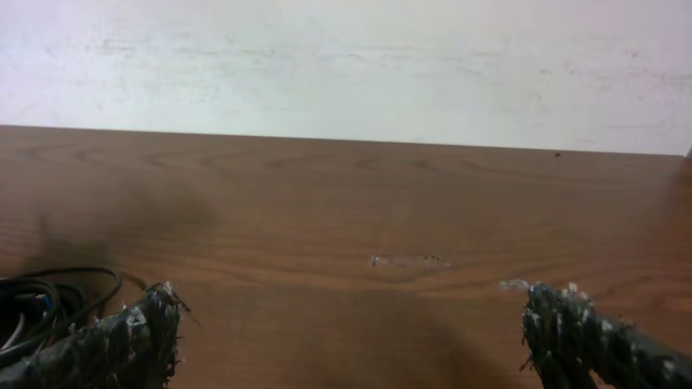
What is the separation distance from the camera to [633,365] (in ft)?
0.198

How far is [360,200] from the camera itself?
455 mm

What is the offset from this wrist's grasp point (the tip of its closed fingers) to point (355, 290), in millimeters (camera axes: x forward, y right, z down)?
(228, 12, 55)

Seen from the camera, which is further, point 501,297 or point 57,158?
point 57,158

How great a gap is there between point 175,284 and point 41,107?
1.765 ft

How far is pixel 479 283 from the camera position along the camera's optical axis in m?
0.334

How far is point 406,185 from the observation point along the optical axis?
49.2 cm

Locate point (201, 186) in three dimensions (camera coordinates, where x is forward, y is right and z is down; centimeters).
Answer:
(47.3, -19.0, -0.9)

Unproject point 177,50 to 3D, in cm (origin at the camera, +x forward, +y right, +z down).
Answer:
(55.5, -26.2, -22.7)

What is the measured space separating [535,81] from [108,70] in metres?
0.695

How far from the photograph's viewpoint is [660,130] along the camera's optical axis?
57.9cm

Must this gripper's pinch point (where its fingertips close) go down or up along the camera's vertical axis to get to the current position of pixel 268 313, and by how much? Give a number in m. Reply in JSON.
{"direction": "down", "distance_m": 0.068}

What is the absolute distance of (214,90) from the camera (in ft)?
1.915

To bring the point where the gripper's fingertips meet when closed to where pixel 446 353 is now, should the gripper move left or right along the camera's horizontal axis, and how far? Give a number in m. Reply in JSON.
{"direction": "right", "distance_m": 0.080}

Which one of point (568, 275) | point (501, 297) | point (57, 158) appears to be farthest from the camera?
point (57, 158)

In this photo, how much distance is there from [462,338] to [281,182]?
30.5cm

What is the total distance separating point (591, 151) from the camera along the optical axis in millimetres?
604

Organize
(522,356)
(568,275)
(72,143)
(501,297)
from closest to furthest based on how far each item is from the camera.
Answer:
(522,356), (501,297), (568,275), (72,143)

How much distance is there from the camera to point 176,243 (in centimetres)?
37.1

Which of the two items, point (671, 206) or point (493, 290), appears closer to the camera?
point (493, 290)

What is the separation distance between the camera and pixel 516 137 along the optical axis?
59.8cm

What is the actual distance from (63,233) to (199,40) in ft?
1.111

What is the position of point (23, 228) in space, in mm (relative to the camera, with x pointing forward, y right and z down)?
(385, -354, 40)

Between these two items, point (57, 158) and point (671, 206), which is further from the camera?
point (57, 158)

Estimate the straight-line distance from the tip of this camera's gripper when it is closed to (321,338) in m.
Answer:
0.201

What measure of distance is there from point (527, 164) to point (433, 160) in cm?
15.0

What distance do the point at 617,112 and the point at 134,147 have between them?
0.792 m
